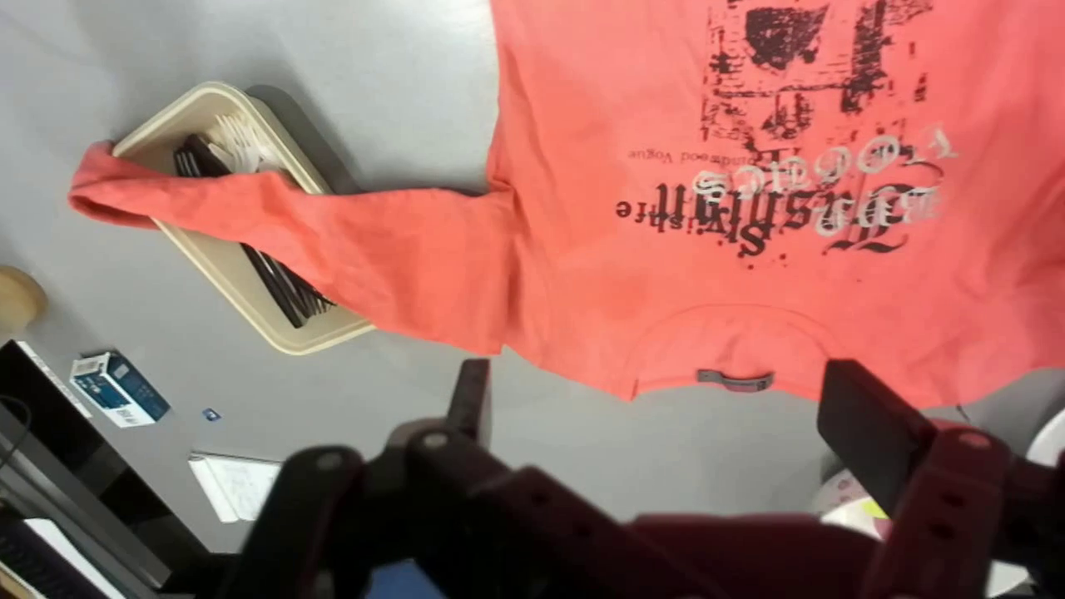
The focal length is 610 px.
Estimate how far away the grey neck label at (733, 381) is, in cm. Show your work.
True span ≈ 6.4 cm
Edges: (697, 379), (772, 384)
Span in pixels = √((772 − 697)² + (384 − 379)²) = 75 px
Distance = focal length × true span / span in pixels = 610 × 6.4 / 75 = 52.1 cm
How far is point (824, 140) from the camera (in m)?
0.405
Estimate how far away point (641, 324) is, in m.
0.522
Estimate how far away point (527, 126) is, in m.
0.432
